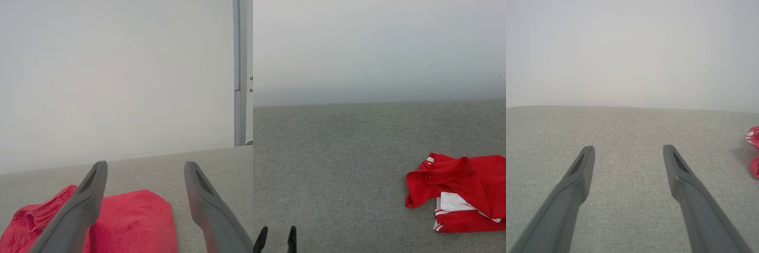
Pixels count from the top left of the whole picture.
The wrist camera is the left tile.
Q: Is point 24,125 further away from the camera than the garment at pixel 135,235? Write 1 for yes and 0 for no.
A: 1
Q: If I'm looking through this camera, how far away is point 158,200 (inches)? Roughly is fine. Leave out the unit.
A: 10
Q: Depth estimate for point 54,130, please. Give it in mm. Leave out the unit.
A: 731
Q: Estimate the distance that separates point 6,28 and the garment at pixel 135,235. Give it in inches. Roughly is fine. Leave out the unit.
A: 28
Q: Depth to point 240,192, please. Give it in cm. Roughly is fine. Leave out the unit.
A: 29
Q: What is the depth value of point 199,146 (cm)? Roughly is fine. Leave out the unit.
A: 64
